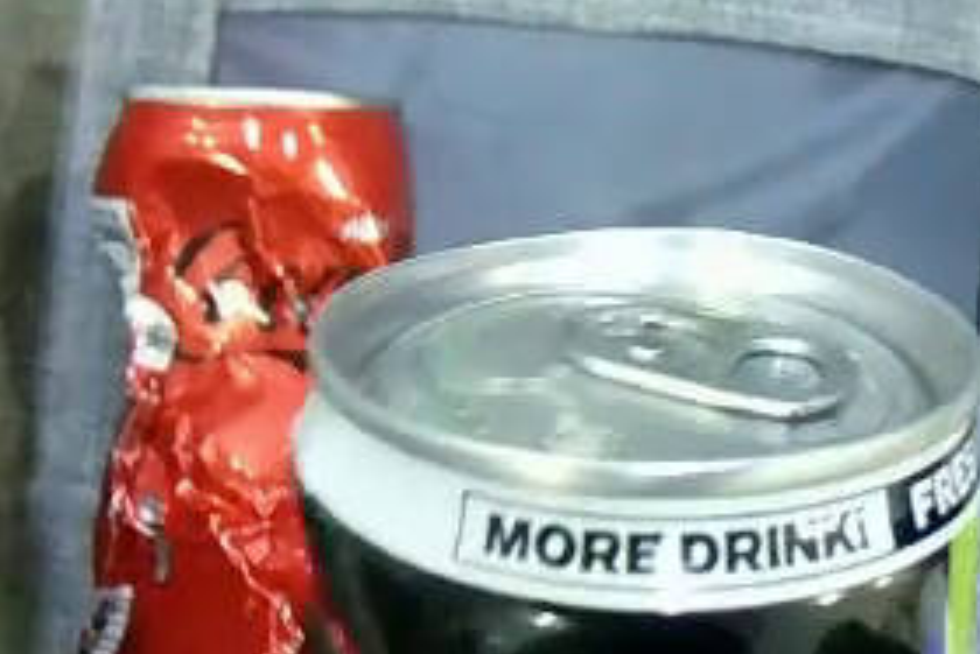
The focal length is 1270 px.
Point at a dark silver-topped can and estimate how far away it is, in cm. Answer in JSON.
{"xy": [635, 484], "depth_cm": 9.6}
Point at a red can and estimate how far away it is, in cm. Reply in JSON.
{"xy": [253, 197], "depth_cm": 20.2}
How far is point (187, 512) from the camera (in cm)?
20.9
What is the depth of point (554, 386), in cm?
11.4
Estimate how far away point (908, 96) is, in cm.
24.7
